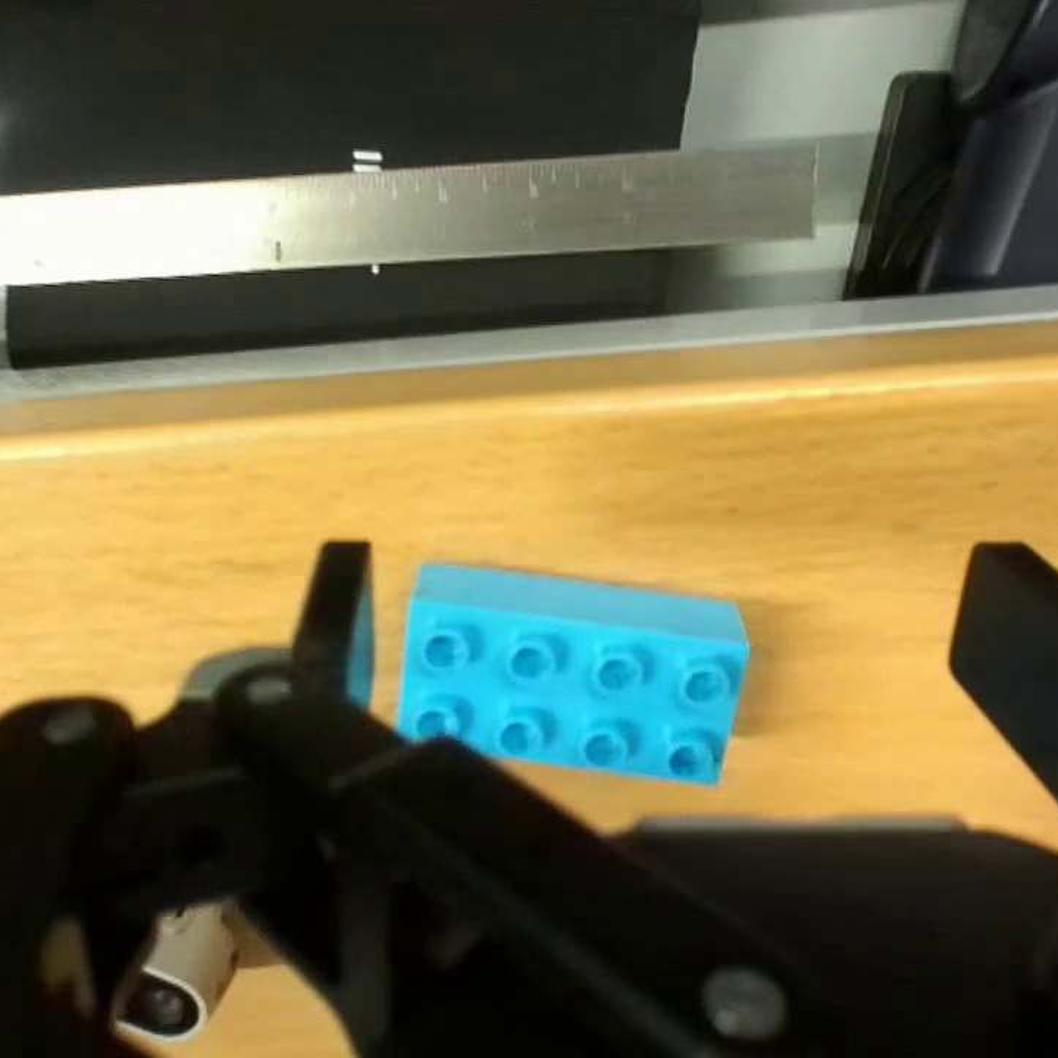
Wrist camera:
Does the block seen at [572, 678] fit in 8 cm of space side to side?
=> Yes.
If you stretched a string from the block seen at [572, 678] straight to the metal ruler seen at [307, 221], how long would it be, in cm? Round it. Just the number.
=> 17
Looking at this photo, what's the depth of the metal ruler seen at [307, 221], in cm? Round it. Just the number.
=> 31
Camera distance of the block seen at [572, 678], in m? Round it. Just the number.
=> 0.21
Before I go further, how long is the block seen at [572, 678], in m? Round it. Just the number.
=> 0.07
